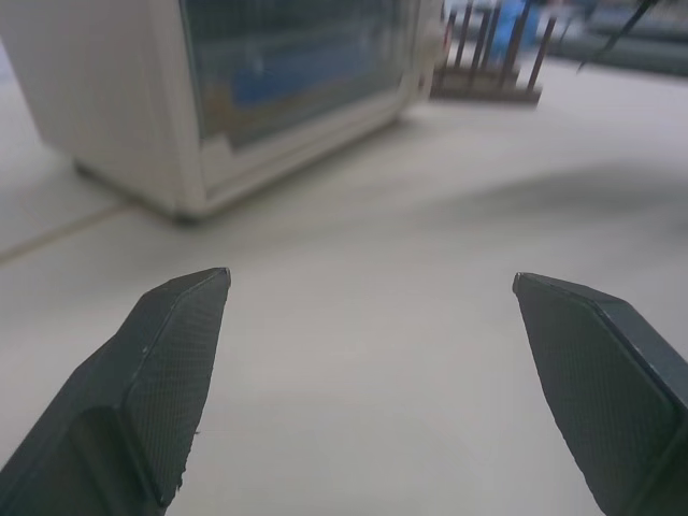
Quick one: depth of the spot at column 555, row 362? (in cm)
8.4 centimeters.
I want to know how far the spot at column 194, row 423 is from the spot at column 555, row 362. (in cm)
7.1 centimeters.
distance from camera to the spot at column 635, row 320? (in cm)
7.1 centimeters.
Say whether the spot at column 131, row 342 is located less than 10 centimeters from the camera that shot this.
Yep.
